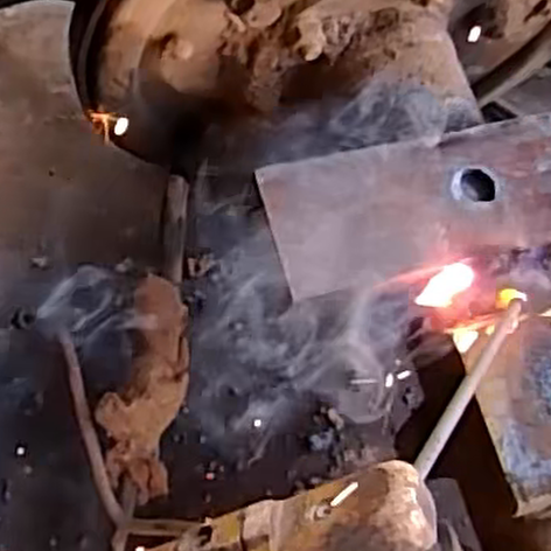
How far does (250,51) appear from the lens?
446mm

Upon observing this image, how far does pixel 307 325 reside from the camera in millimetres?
583

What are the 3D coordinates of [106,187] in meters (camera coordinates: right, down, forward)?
(-0.118, -0.062, 0.620)

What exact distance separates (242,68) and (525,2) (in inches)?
6.70

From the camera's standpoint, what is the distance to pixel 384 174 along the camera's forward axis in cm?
40.1

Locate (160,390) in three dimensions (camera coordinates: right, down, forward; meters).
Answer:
(-0.064, 0.064, 0.500)

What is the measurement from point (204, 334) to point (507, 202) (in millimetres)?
247

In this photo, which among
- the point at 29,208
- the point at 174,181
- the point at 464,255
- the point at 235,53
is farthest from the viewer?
the point at 29,208

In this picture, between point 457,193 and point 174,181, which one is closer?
point 457,193

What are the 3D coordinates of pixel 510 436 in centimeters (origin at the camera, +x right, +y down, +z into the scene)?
(9.6, 6.5, 36.7)

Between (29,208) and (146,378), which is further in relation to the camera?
(29,208)

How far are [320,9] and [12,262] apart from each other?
0.29 metres

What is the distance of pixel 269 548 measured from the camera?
0.28 metres

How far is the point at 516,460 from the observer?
0.36 meters

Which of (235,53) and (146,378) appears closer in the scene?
(235,53)

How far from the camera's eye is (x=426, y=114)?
0.42m

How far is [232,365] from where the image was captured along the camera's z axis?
0.58 metres

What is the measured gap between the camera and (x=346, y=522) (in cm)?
27.0

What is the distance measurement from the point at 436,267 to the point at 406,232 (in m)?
0.02

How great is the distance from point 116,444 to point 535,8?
0.34 m

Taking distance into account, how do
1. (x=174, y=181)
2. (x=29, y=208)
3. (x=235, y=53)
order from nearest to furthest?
(x=235, y=53) → (x=174, y=181) → (x=29, y=208)

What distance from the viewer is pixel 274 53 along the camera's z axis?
0.45m

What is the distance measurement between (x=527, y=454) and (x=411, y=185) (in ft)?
0.41
